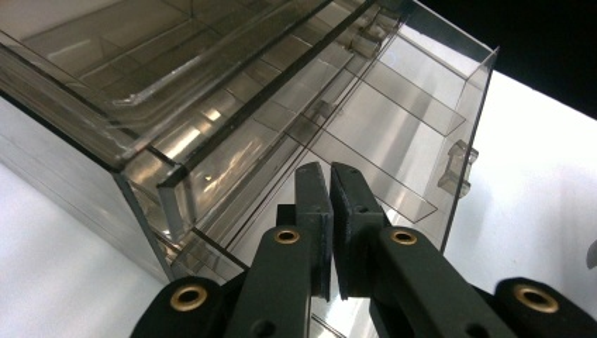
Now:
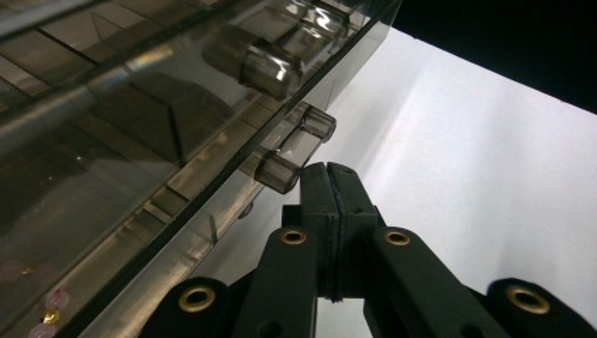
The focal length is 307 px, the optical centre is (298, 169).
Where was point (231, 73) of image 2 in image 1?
[344, 44]
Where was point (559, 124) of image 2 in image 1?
[530, 106]
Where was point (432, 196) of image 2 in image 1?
[431, 151]
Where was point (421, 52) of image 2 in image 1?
[424, 44]
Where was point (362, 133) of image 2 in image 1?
[379, 103]
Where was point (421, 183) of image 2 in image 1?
[423, 142]
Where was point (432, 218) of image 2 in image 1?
[433, 161]
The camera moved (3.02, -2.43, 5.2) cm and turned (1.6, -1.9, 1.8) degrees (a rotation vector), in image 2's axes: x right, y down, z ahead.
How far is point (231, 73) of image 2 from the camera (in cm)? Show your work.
Match in image 1: (344, 44)
Lens distortion: small
Corrected for the turn = (344, 44) rotated by (-1.6, 1.9, -1.8) degrees = (350, 52)
Disparity in x = 350 - 231 = 119 px
Pixels from centre = 350 - 298 = 52 px
Depth = (focal length * move right - pixels from centre * move ahead) / disparity = (307 * 3.02 - 52 * 5.2) / 119 = (927.14 - 270.4) / 119 = 656.74 / 119 = 5.5 cm
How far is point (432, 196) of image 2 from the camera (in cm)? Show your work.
Match in image 1: (431, 151)
Lens distortion: small
Corrected for the turn = (431, 151) rotated by (-1.6, 1.9, -1.8) degrees = (443, 155)
Disparity in y = 155 - 196 = -41 px
Pixels from centre = 155 - 169 = -14 px
Depth = (focal length * move down - pixels from centre * move ahead) / disparity = (307 * (-2.43) - (-14) * 5.2) / (-41) = (-746.01 - (-72.8)) / (-41) = -673.21 / (-41) = 16.4 cm
